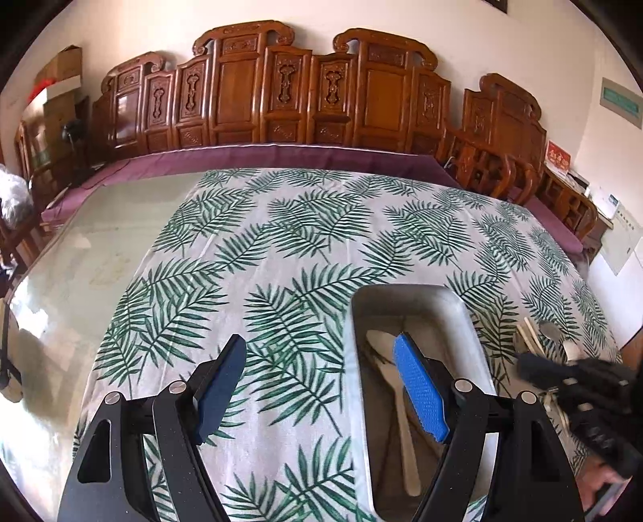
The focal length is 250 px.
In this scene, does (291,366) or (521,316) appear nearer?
(291,366)

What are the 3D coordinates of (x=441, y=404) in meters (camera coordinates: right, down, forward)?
(0.041, 0.045, 0.069)

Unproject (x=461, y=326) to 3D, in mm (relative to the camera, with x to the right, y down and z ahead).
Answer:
(143, 54, 220)

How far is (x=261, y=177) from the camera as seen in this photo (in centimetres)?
49.8

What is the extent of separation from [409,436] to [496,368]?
146 millimetres

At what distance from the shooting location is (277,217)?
15.35 inches

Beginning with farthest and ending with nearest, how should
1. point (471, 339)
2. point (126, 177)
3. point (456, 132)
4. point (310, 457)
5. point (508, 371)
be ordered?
point (456, 132), point (126, 177), point (508, 371), point (471, 339), point (310, 457)

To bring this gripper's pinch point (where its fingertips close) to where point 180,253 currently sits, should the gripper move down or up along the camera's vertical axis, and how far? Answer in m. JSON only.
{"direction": "up", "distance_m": 0.063}

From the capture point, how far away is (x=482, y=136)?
987 millimetres

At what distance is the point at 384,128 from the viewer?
1.01m

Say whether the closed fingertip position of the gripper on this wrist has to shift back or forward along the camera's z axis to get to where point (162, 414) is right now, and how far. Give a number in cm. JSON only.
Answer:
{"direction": "back", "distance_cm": 7.4}

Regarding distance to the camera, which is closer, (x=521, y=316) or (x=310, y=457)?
(x=310, y=457)

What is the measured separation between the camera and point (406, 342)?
10.8cm

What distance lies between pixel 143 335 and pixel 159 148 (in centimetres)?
127.0

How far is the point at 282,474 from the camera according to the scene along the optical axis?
15.0cm

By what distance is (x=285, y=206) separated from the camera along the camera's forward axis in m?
0.42

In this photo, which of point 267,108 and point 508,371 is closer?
point 508,371

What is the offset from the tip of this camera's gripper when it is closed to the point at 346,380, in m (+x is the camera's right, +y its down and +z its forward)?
(0.024, 0.066, 0.084)

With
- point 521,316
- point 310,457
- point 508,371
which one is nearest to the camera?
point 310,457

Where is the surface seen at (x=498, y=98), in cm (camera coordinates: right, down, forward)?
(98.7, -97.7, 84.2)

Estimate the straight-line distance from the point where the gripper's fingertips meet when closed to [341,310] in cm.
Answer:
14.5

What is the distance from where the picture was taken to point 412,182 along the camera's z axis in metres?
0.55

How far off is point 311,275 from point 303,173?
310 mm

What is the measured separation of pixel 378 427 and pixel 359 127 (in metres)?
1.17

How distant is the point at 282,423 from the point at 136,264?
12.00 inches

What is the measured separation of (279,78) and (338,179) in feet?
2.71

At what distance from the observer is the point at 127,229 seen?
353 millimetres
